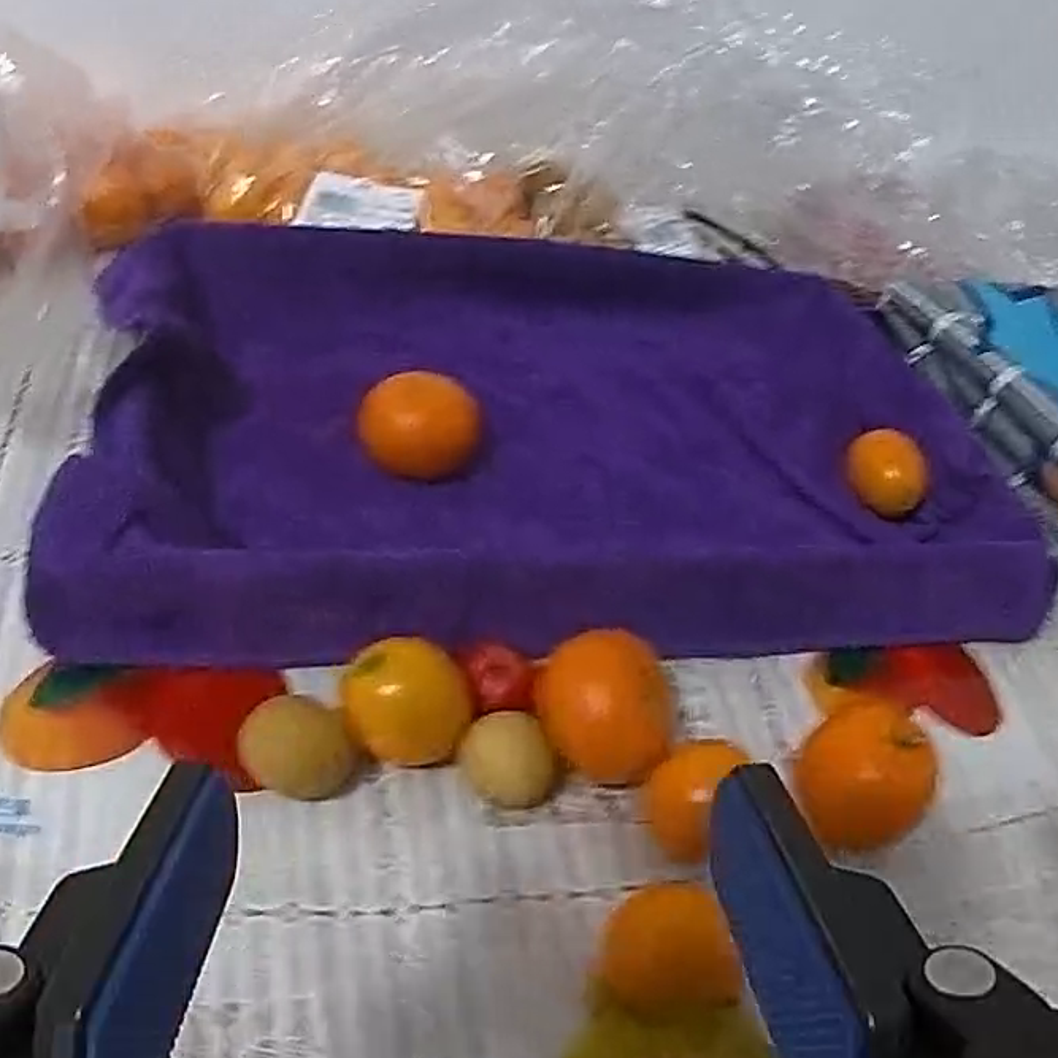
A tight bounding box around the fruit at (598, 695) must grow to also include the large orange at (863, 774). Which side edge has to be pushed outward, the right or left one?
Right
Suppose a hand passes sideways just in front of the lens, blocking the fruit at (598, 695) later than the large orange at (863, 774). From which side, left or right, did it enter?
Right
